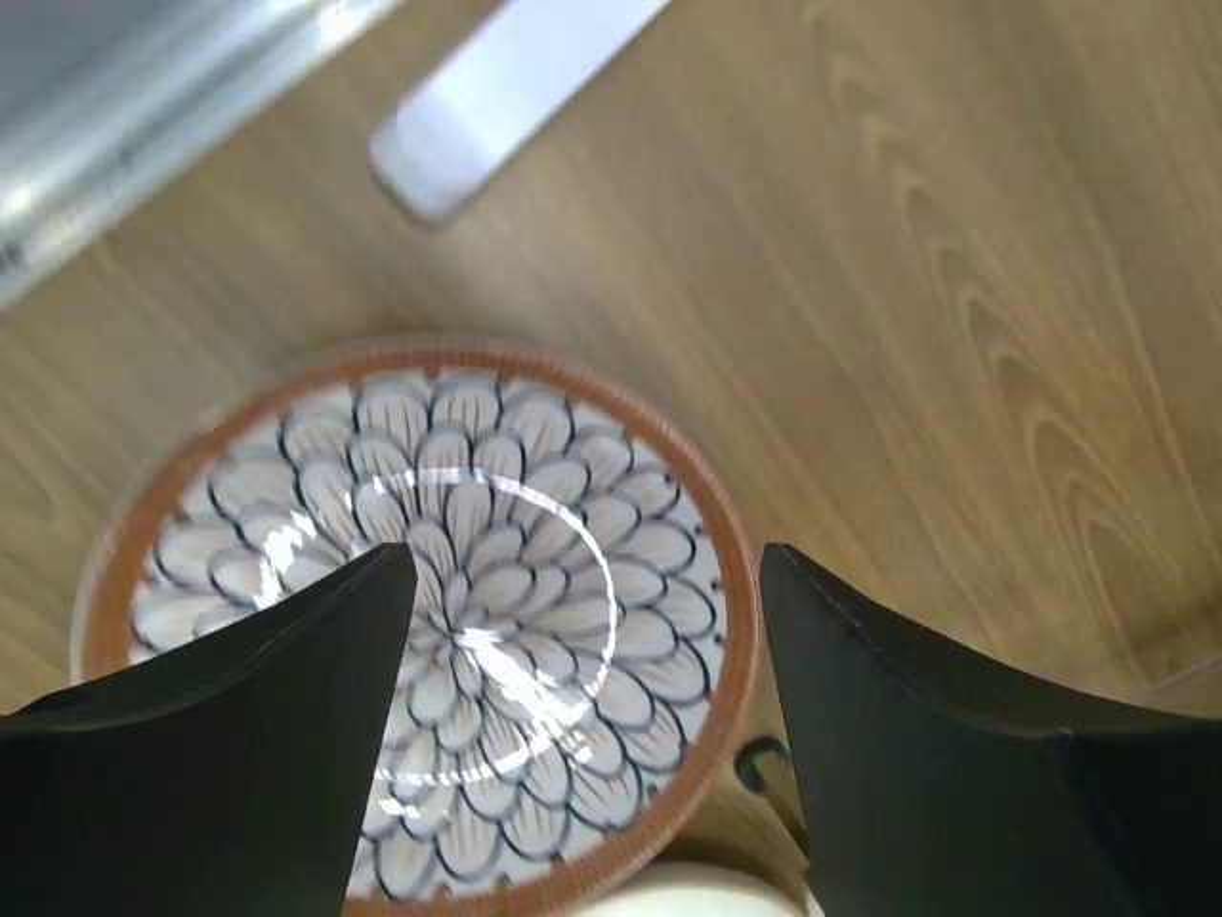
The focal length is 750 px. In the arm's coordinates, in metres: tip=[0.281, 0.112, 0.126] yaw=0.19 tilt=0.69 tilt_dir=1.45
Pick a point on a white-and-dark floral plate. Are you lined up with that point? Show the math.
White-and-dark floral plate: at (579, 663)
Where the gripper would land, going straight down: (521, 459)
Gap right in the image: about 0.020 m
Gap up in the image: about -0.078 m
Image right, in the arm's axes = (cos(yaw), sin(yaw)) = (cos(0.19), sin(0.19)) = (0.982, 0.189)
Image up, in the arm's axes = (-sin(yaw), cos(yaw)) = (-0.189, 0.982)
Move = gap right * image right + gap up * image up = 0.020 * (0.982, 0.189) + (-0.078) * (-0.189, 0.982) = (0.034, -0.073) m
New position = tip + move = (0.281, 0.112) + (0.034, -0.073) = (0.315, 0.039) m
Distance to move = sqrt(0.034^2 + (-0.073)^2) = 0.081 m
Lined up (within 0.02 m)? 0.081 >= 0.02, so no
